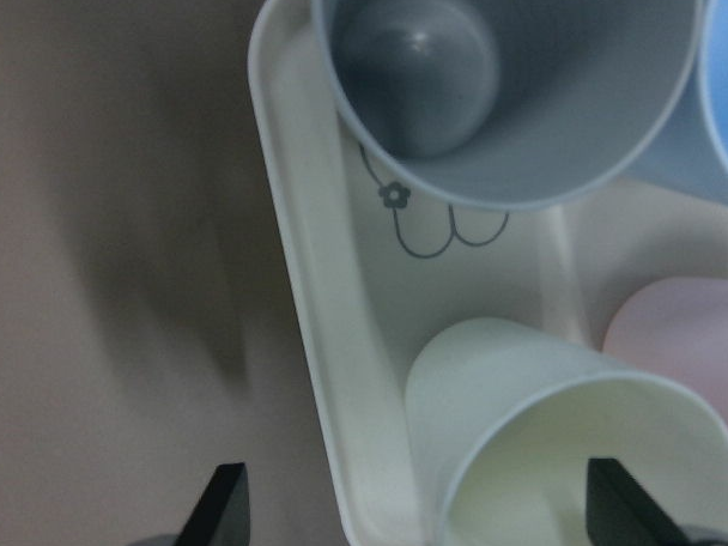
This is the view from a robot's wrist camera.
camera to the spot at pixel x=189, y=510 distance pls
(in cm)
20.1 centimetres

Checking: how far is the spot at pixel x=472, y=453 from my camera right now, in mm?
132 millimetres

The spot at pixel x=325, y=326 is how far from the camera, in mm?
194 millimetres

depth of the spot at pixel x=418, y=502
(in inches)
8.2 inches

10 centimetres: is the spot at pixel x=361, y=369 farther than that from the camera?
Yes

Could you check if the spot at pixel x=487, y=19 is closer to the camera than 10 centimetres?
No

